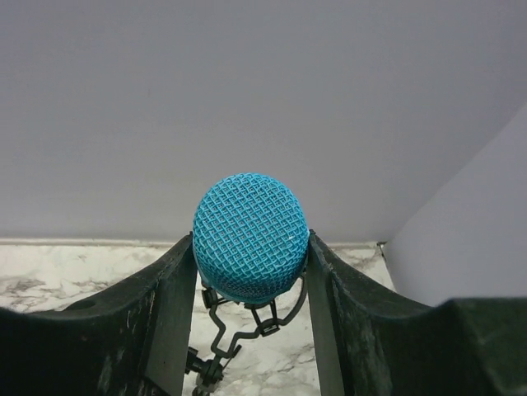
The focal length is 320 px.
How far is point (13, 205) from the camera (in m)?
0.51
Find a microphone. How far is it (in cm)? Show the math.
Location: (249, 226)
Edge pixels: (251, 173), (251, 303)
Size in the image = 303 - 173 = 130 px
Physical size ≈ 5.4 cm
Depth = focal length * physical size / size in the image = 320 * 5.4 / 130 = 13.3 cm
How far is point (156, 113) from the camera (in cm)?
40.7
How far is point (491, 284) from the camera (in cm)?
52.6
